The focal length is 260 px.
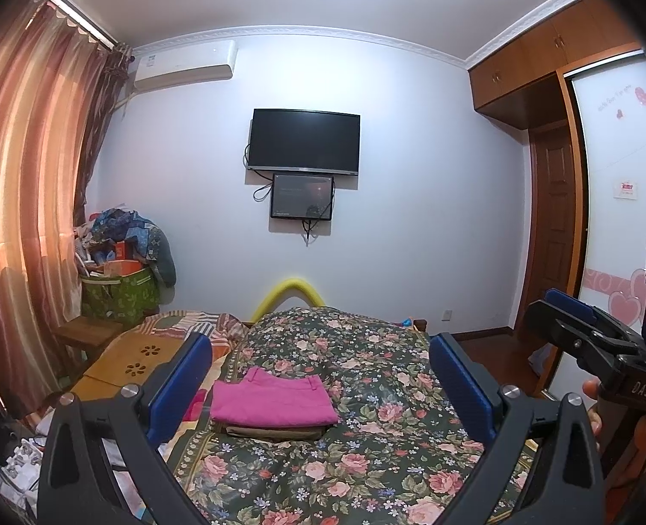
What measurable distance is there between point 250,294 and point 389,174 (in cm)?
130.0

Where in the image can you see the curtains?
(33, 207)

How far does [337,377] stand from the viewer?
2.123ft

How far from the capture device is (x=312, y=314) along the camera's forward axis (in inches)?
41.00

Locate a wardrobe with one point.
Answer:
(611, 199)

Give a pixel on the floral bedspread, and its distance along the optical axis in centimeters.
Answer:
[363,464], 34.5 centimeters

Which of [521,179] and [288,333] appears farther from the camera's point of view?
[521,179]

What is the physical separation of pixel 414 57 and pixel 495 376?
8.497 ft

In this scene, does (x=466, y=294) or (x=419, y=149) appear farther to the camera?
(x=466, y=294)

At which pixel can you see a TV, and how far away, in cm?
[305, 141], 159.2 cm

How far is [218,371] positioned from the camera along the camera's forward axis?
0.760 metres

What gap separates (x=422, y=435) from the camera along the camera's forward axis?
1.460 feet

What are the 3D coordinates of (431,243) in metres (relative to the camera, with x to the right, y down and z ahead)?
(0.827, -0.146, 1.883)

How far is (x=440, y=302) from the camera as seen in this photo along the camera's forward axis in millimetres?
1983

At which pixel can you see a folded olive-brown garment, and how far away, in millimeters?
(273,433), 443 millimeters

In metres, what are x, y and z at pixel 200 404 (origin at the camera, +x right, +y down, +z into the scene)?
(-0.304, 0.356, 0.534)

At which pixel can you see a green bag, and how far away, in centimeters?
(119,297), 122.7 centimeters

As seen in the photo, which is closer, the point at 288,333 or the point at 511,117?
the point at 288,333

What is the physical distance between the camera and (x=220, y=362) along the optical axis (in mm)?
811

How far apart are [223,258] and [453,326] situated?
6.382ft

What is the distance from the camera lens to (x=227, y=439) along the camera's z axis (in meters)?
0.406

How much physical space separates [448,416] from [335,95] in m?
1.942

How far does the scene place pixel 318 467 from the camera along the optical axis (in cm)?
35.9
